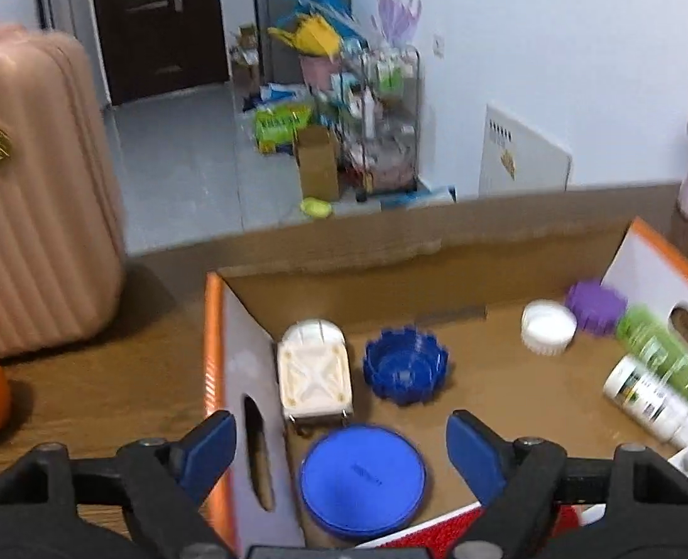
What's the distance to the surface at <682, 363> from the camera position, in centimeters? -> Depth: 25.8 centimeters.
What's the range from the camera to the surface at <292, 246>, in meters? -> Its depth is about 0.442 meters.
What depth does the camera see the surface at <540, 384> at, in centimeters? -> The camera is 29.3 centimeters from the surface at <540, 384>.
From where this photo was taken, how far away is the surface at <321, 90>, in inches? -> About 93.9 inches.
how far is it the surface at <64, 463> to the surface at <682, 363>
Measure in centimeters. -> Just about 34.2 centimeters.
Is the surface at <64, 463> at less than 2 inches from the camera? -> No
